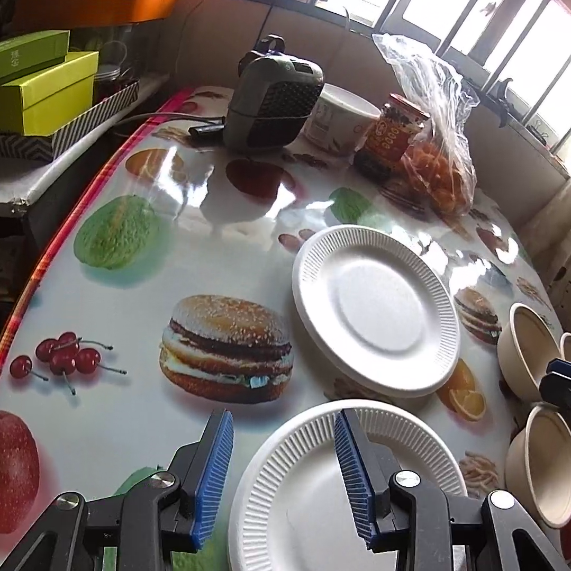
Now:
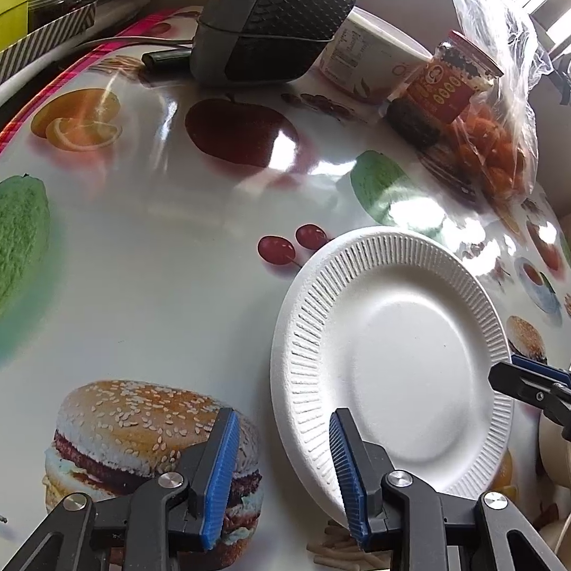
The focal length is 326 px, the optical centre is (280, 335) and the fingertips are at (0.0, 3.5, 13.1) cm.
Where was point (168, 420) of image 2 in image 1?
[238, 314]
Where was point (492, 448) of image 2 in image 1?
[446, 353]
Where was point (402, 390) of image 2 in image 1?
[372, 310]
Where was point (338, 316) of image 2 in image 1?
[327, 269]
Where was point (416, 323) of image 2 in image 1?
[377, 277]
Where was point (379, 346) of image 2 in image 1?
[354, 287]
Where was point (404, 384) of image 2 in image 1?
[372, 307]
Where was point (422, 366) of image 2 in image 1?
[383, 299]
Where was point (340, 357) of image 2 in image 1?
[330, 290]
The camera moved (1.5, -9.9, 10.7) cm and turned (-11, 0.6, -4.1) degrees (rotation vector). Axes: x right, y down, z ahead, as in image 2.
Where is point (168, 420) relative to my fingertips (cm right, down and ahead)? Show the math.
Same point in image 1: (238, 314)
Lens distortion: small
With the camera's turn undone = (238, 314) rotated by (11, -0.6, 4.1) degrees = (237, 246)
Shift in y = 246 - 420 = -174 px
Pixels from centre = 246 - 335 = -89 px
Depth = (focal length · move down - pixels from centre · move ahead) / shift = (326 · (-9.9) - (-89) · 10.7) / (-174) = (-3227.4 - (-952.3)) / (-174) = -2275.1 / (-174) = 13.1 cm
Right of the camera ≈ -4.9 cm
Down from the camera ≈ 3.7 cm
Offset = (right, down, depth) - fingertips = (-4.9, 3.7, 13.1) - (0.0, 3.5, 13.1) = (-4.9, 0.2, 0.0) cm
Between the fingers? maybe
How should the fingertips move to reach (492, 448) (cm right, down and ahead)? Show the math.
Same point in image 1: (446, 353)
Lens distortion: too large to triangulate
Depth by eye ≈ 16.9 cm
Right of the camera ≈ 13.7 cm
Down from the camera ≈ 7.3 cm
Offset = (right, down, depth) - fingertips = (13.7, 7.3, 16.9) - (0.0, 3.5, 13.1) = (13.7, 3.8, 3.8) cm
Between the fingers? no
